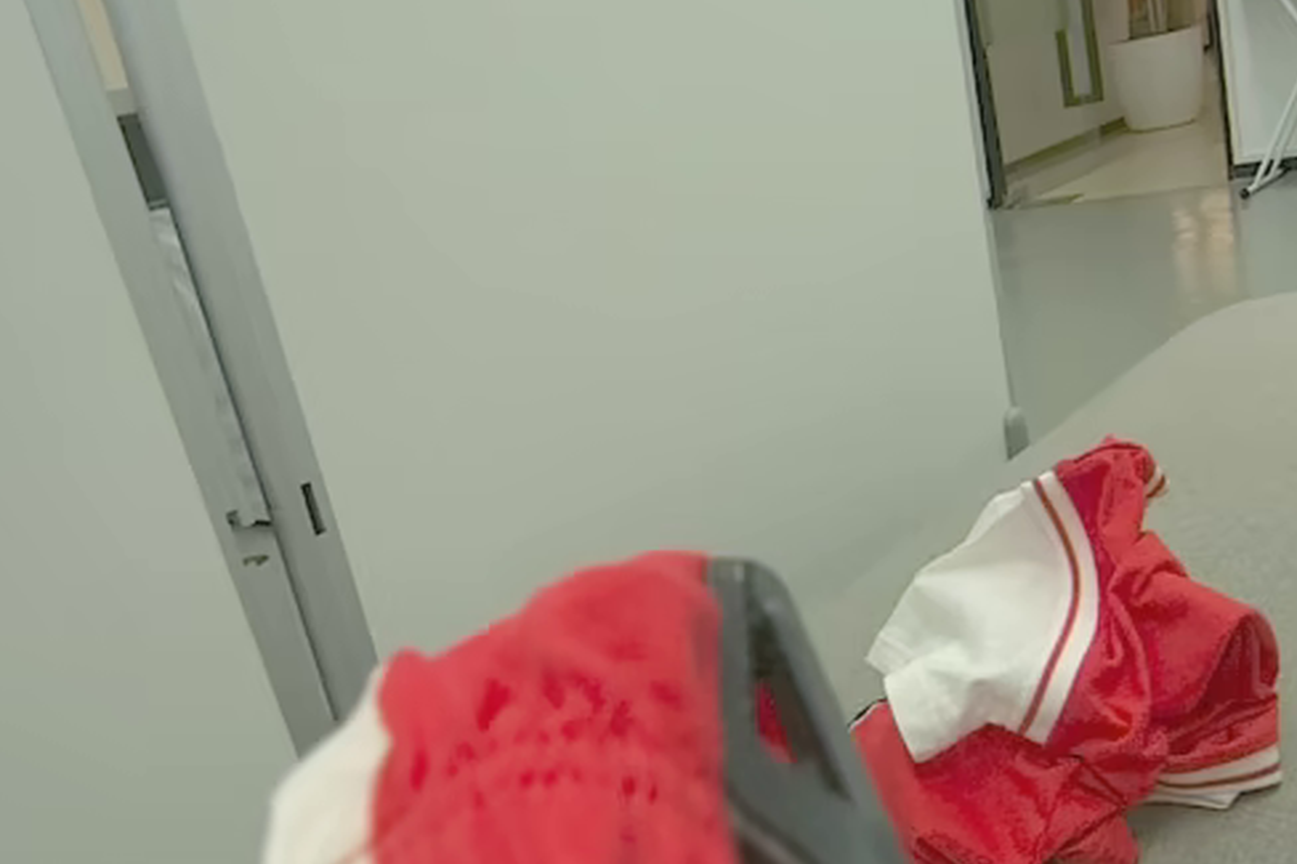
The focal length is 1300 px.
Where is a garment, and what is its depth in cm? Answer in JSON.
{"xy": [1077, 668], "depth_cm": 51.3}
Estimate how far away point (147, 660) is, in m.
0.767
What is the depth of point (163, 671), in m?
0.775
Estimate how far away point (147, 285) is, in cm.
76.1
